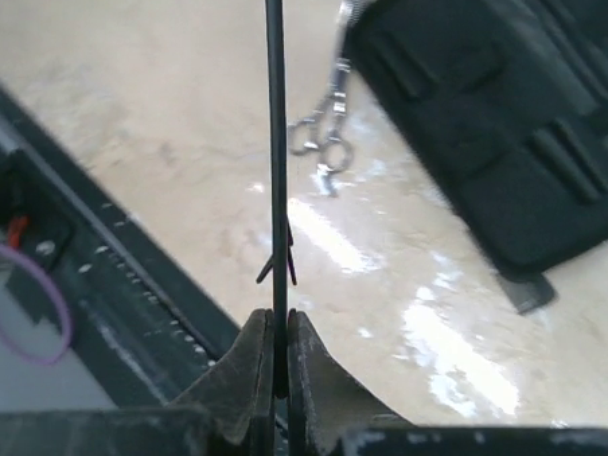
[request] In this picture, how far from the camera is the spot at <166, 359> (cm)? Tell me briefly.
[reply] 47.0cm, roughly.
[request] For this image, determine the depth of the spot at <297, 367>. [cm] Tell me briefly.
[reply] It's roughly 9.7cm from the lens.
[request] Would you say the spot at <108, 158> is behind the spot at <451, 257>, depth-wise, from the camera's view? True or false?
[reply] true
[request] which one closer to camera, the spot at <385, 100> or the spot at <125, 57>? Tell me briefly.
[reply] I'd say the spot at <385, 100>.
